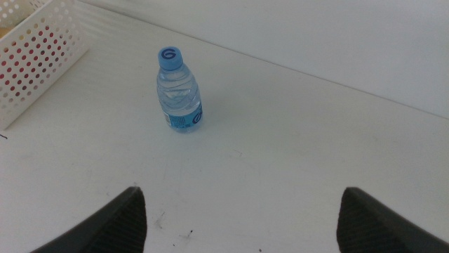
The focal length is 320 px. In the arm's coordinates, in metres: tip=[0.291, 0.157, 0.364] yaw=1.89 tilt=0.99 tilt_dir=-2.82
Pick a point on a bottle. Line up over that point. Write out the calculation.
Bottle: pixel (178, 91)
Going straight down, the gripper lands: below the image
Gap right in the image ≈ -0.074 m
Gap up in the image ≈ 0.275 m
Image right, in the arm's axes = (cos(yaw), sin(yaw)) = (cos(1.89), sin(1.89)) = (-0.314, 0.949)
Image up, in the arm's axes = (-sin(yaw), cos(yaw)) = (-0.949, -0.314)
Move = gap right × image right + gap up × image up = -0.074 × (-0.314, 0.949) + 0.275 × (-0.949, -0.314) = (-0.238, -0.157) m
New position = tip + move = (0.291, 0.157) + (-0.238, -0.157) = (0.053, 0.000) m
Distance to move = √((-0.238)² + (-0.157)²) = 0.285 m
Lined up already (within 0.02 m)? 0.285 ≥ 0.02, so no
